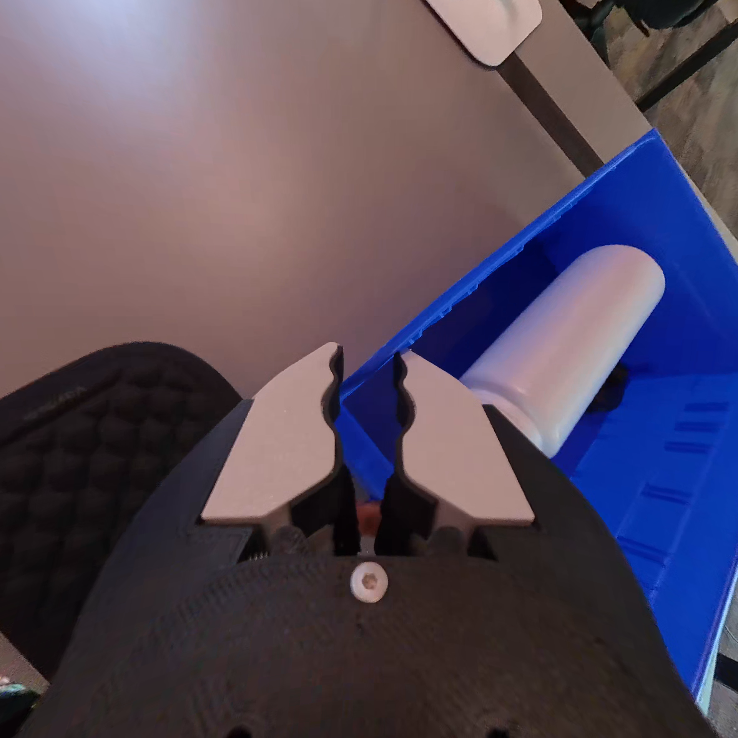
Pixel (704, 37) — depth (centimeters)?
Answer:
236 cm.
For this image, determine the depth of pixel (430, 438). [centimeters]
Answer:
8 cm.
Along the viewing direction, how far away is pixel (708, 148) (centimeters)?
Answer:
208 cm.
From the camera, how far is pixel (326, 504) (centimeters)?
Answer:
7 cm.
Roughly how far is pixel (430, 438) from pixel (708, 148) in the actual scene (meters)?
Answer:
3.38 m.
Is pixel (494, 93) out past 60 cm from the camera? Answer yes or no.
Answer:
No.
